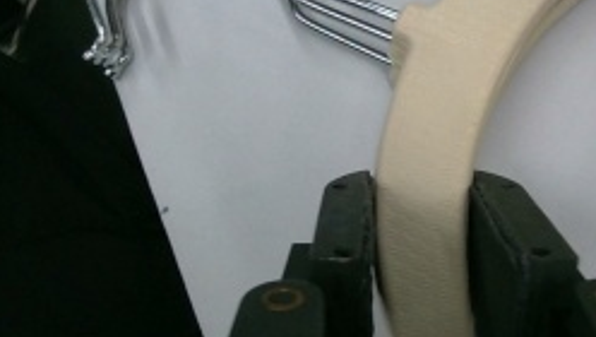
Q: What depth does the camera see the spot at (467, 42) at?
A: about 3.3 inches
Q: What depth does the camera see the spot at (291, 181) at?
A: about 4.7 inches
Q: What depth does the camera see the spot at (402, 49) at?
A: about 3.5 inches
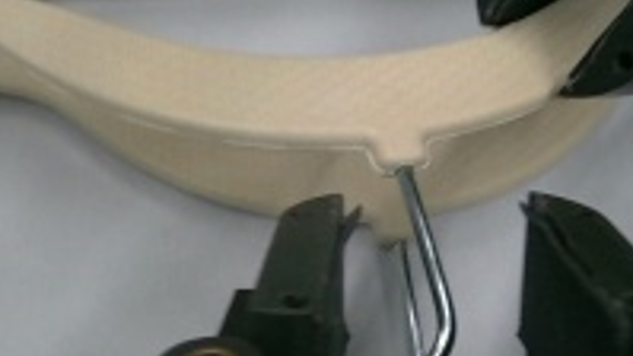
Q: What depth does the camera see the spot at (497, 220) at?
A: about 5.5 inches
Q: What depth does the camera see the spot at (201, 42) at?
A: about 6.1 inches
Q: What depth does the camera see the spot at (176, 179) at?
A: about 5.4 inches
